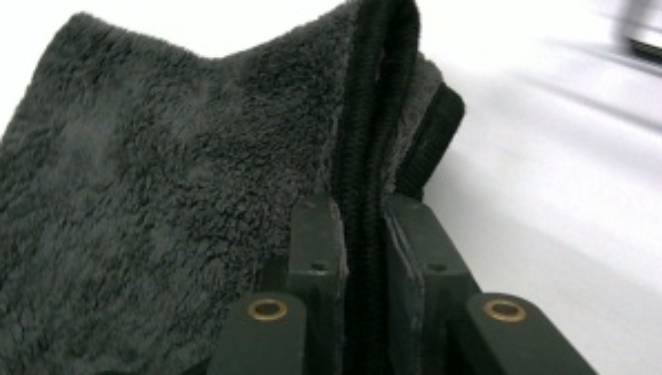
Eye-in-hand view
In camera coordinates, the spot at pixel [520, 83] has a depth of 16.5 cm.
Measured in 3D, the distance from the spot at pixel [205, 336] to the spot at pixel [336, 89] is 6.4 cm.
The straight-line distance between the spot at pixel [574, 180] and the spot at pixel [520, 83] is 4.0 cm.
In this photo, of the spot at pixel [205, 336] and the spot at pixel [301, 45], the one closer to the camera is the spot at pixel [205, 336].
